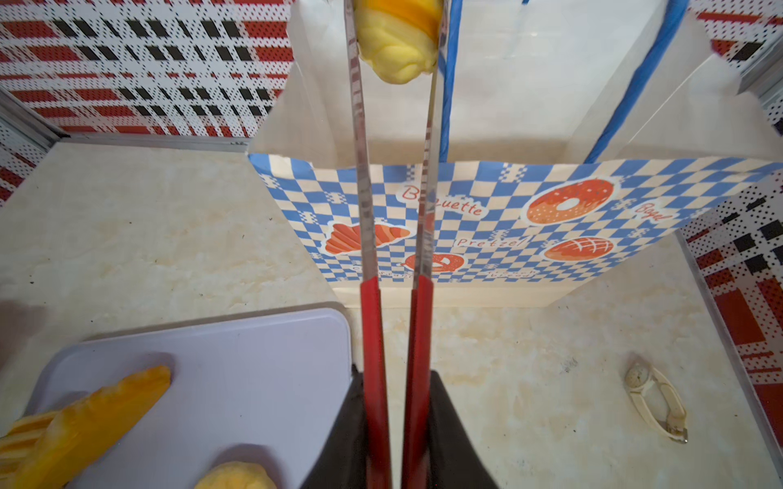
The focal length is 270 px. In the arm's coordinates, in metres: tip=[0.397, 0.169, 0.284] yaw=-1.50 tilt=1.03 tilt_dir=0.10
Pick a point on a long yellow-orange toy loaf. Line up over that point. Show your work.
Long yellow-orange toy loaf: pixel (97, 419)
Going straight down, the gripper lands at: (393, 395)
Gap right in the picture: about -0.303 m
Gap up in the picture: about -0.004 m
Picture right, in the arm's axes = (cos(yaw), sin(yaw)) = (cos(-1.50), sin(-1.50)) = (0.071, -0.997)
Picture up, in the arm's axes = (-sin(yaw), cos(yaw)) = (0.997, 0.071)
Move = gap right * picture right + gap up * picture up = -0.303 * (0.071, -0.997) + (-0.004) * (0.997, 0.071) = (-0.026, 0.302) m
New position = tip + move = (0.397, 0.169) + (-0.026, 0.302) = (0.371, 0.471) m
Length of the move = sqrt((-0.026)^2 + 0.302^2) = 0.303 m
Already lined up (within 0.02 m)? 0.303 >= 0.02, so no
